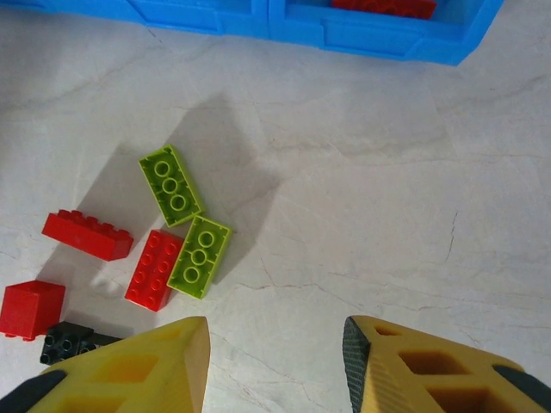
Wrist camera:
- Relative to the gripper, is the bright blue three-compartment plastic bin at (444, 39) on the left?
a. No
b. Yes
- a. No
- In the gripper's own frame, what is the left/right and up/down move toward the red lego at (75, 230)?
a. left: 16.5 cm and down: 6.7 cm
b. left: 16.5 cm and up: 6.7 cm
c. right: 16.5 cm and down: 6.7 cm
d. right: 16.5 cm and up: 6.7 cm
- a. left: 16.5 cm and down: 6.7 cm
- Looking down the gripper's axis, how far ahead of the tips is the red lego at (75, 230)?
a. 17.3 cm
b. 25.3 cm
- a. 17.3 cm
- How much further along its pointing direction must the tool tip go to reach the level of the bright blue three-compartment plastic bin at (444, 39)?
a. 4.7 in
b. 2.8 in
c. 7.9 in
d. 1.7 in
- c. 7.9 in
